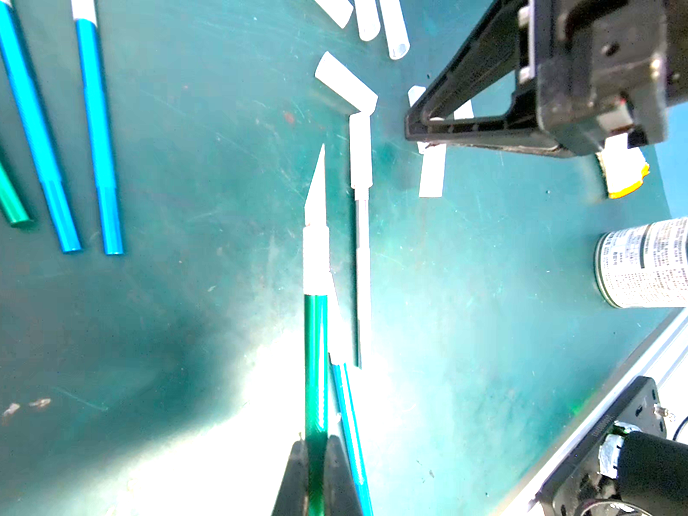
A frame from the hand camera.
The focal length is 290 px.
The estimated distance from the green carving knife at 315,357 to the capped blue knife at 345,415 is 9 centimetres.
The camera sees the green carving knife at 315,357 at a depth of 9 centimetres.
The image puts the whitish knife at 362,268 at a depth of 17 centimetres.
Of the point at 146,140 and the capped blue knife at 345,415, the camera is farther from the capped blue knife at 345,415.
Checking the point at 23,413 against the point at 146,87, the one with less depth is the point at 23,413.
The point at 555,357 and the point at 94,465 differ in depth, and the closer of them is the point at 94,465.
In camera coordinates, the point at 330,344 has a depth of 16 centimetres.
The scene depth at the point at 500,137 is 14 centimetres.
